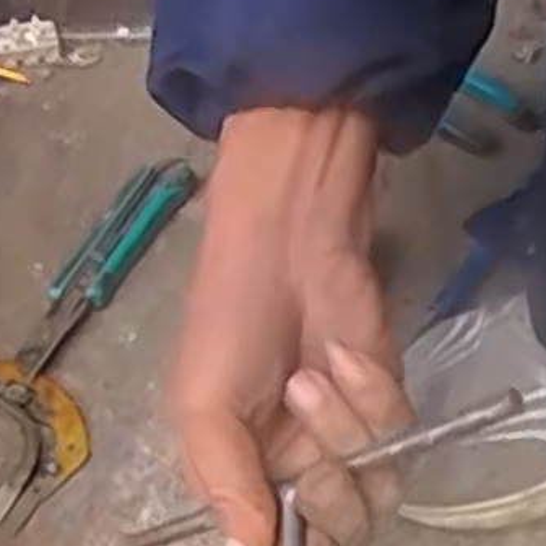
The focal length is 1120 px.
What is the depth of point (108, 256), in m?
0.668
